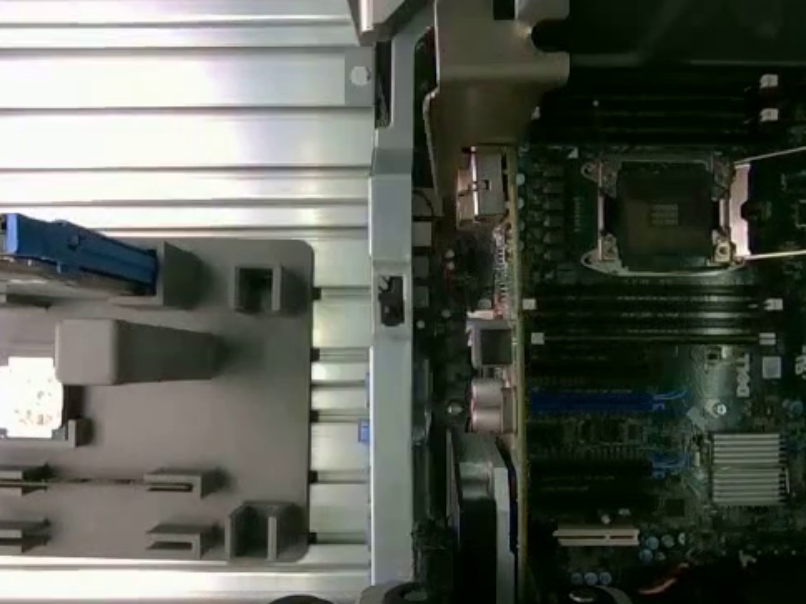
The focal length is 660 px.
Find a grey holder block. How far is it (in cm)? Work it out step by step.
Position in the image: (97, 350)
Opposite edges: (137, 323), (137, 381)
Span in pixels = 381 − 323 = 58 px
Real span ≈ 2.7 cm
Distance = focal length × real span / span in pixels = 660 × 2.7 / 58 = 30.7 cm
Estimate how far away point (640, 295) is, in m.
0.406
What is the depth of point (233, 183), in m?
0.428
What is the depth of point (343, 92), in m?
0.424
